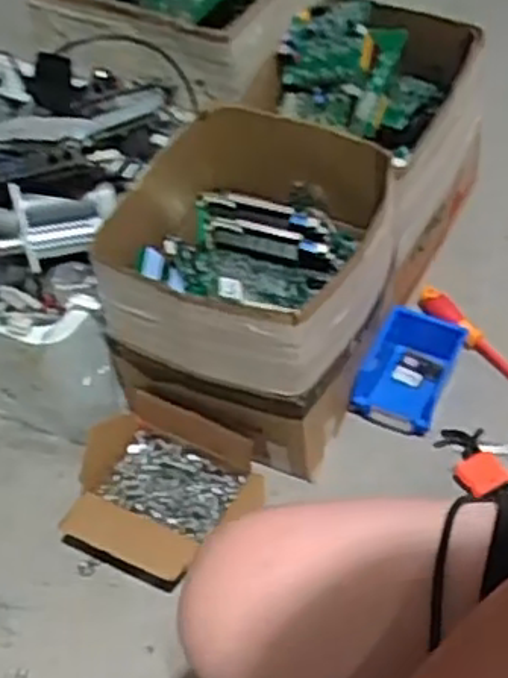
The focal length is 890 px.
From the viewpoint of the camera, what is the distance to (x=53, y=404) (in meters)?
1.059

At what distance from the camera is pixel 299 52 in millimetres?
1127

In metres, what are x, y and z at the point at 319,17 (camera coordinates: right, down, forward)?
(0.081, -0.374, 1.109)

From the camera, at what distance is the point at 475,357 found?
3.748ft

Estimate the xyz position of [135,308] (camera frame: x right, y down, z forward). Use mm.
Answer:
(-118, -28, 947)

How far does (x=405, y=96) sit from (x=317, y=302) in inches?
16.95

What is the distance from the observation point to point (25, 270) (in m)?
1.027

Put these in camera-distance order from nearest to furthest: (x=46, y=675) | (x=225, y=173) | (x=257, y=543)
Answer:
(x=257, y=543) < (x=46, y=675) < (x=225, y=173)

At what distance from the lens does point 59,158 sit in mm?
976

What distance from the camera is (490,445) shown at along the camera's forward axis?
1.052 meters

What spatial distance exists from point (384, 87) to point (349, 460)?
466 mm

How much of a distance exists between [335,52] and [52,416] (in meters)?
0.544

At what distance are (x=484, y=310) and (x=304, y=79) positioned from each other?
47.5cm

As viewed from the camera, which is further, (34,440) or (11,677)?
(34,440)

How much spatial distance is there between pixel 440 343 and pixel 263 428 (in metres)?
0.274

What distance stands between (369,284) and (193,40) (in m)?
0.366

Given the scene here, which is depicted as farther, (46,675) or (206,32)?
(206,32)

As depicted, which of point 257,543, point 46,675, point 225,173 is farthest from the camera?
point 225,173

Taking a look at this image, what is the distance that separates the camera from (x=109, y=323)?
100.4cm

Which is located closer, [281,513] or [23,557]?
[281,513]

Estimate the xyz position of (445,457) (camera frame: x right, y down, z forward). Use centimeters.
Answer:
(23.6, 14.5, 107.6)

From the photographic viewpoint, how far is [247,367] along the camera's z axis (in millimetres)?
911

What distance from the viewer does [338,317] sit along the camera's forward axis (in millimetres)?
909
